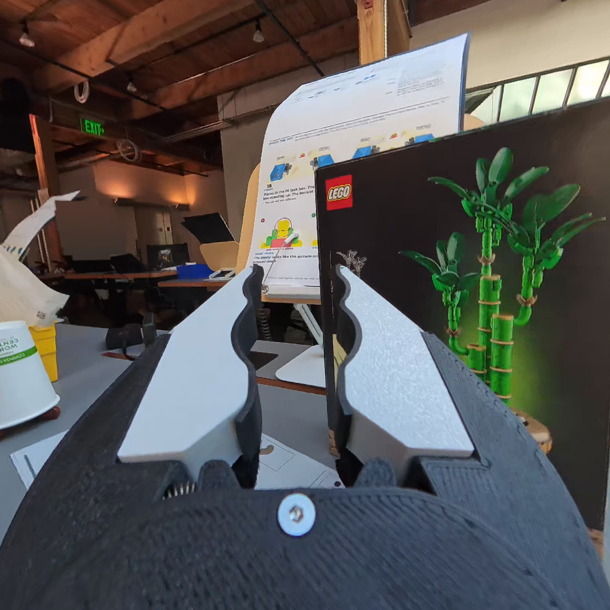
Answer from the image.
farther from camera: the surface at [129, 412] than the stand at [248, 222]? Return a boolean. False
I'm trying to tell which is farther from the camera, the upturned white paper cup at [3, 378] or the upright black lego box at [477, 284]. The upturned white paper cup lies farther out.
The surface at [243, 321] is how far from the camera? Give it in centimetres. The camera is 10 cm from the surface at [243, 321].
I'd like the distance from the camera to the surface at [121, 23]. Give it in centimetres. Estimated at 344 cm.
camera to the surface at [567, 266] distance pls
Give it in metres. Roughly 0.17 m.
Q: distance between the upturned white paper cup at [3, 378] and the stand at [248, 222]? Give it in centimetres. I get 36 cm.
